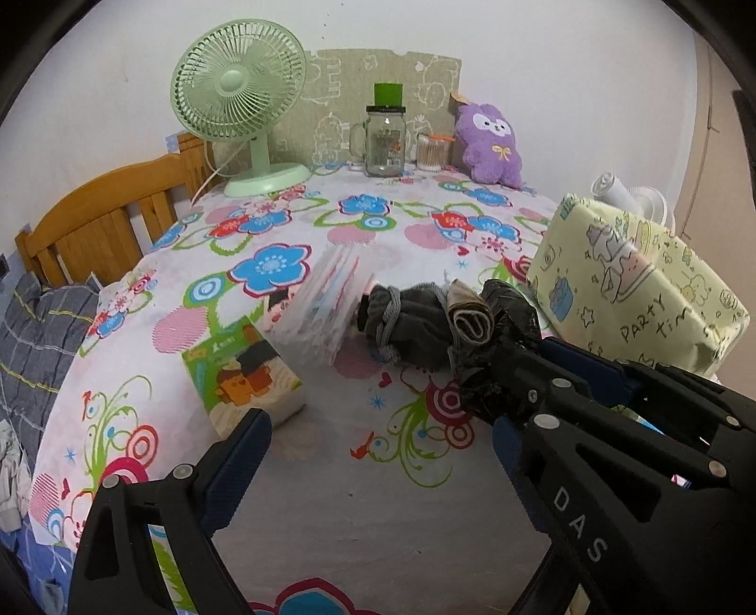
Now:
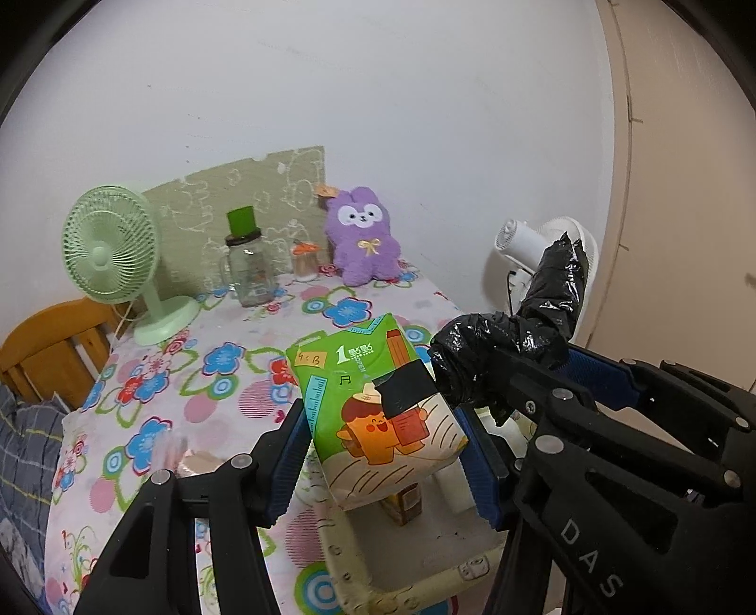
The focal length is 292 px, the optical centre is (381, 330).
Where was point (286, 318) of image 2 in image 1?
[426, 189]
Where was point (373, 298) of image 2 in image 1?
[506, 195]
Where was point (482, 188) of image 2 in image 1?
[584, 141]
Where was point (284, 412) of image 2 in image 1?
[465, 248]
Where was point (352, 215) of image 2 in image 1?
[486, 123]
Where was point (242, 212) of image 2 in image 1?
[389, 87]
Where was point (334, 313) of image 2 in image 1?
[475, 195]
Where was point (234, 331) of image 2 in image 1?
[368, 189]
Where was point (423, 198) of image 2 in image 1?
[537, 132]
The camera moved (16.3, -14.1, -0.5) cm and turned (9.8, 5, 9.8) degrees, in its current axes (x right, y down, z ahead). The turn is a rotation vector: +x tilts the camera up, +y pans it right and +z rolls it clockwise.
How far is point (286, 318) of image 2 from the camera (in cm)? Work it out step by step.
Same point in image 1: (426, 189)
Lens distortion: too large to triangulate
Depth by eye ≈ 48.2 cm
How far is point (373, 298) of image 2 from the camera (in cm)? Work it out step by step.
Same point in image 1: (506, 195)
Lens distortion: too large to triangulate
Depth by eye ≈ 51.8 cm
